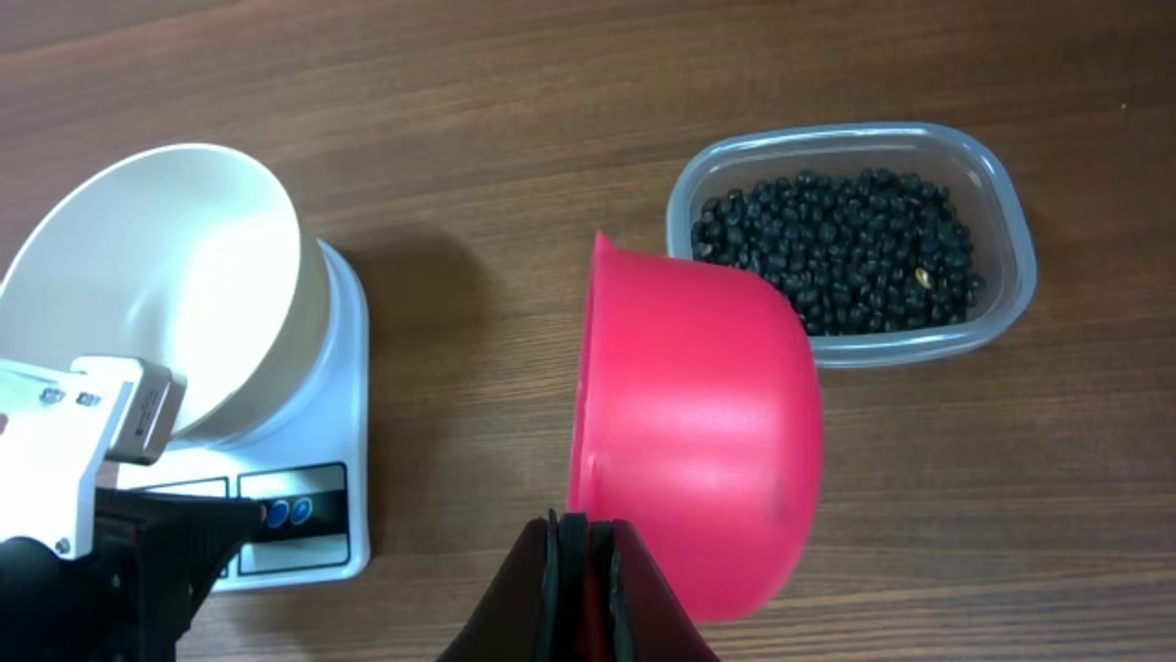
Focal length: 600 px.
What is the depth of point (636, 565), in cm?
7.5
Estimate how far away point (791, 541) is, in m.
0.110
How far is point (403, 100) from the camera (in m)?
0.445
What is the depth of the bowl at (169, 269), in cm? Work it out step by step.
True span ≈ 16.4 cm
Edges: (45, 219), (318, 346)
Span in the image = √((318 - 45)² + (346 - 219)²) = 301 px
Depth = focal length · true span / span in the image = 600 · 16.4 / 301 = 32.7 cm
